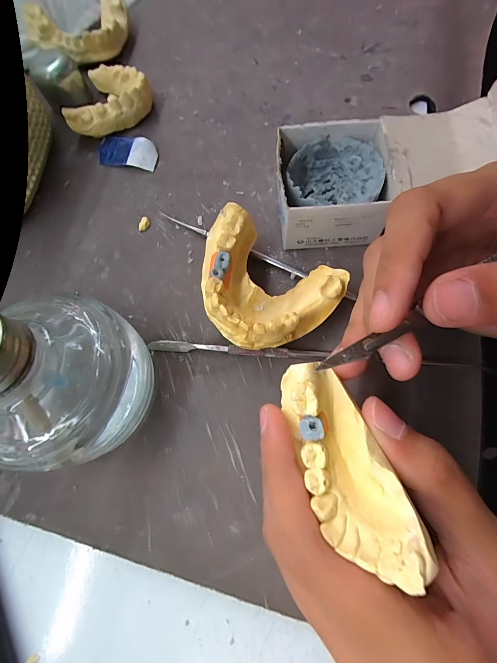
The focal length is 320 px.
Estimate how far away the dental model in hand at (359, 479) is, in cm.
9.7
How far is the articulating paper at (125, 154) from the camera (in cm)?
20.9
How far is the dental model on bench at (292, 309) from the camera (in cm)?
15.8
